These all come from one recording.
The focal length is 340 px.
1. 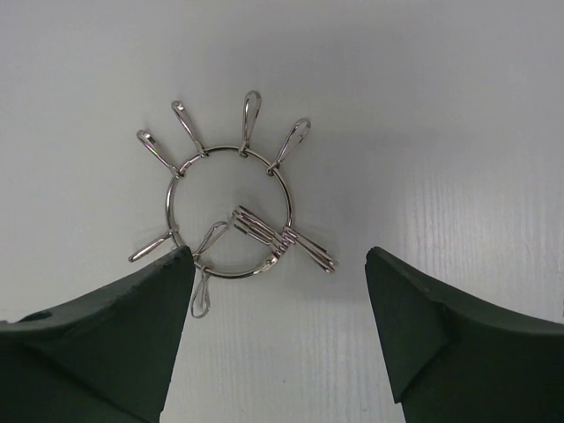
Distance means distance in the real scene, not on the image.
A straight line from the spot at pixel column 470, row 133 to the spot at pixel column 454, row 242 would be 61 mm long.
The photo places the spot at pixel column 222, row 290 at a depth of 225 mm.
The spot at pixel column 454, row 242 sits 193 mm from the camera.
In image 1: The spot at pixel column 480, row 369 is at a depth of 64 mm.
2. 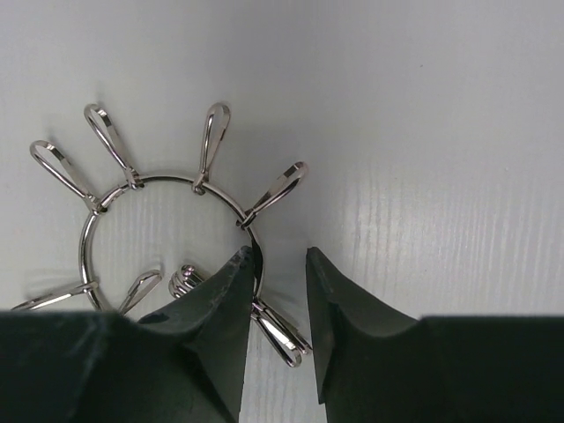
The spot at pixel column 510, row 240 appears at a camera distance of 145 mm.
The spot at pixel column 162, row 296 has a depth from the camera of 157 mm.
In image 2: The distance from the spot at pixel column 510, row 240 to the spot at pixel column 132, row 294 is 169 mm.
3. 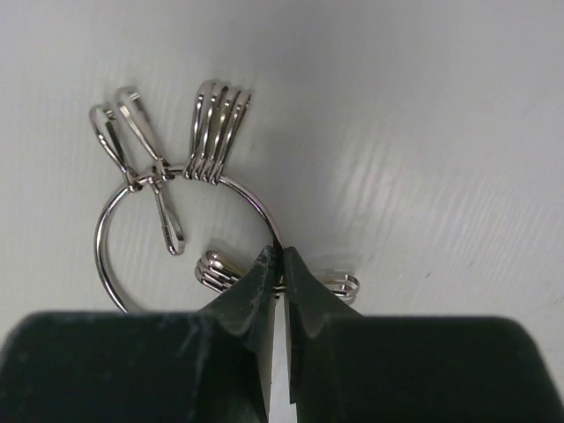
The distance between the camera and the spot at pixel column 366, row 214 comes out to 145 mm.
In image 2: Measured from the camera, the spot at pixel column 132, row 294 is 157 mm away.
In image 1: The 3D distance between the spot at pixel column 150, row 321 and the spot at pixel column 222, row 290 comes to 127 mm.
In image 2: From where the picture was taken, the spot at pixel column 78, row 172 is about 149 mm away.
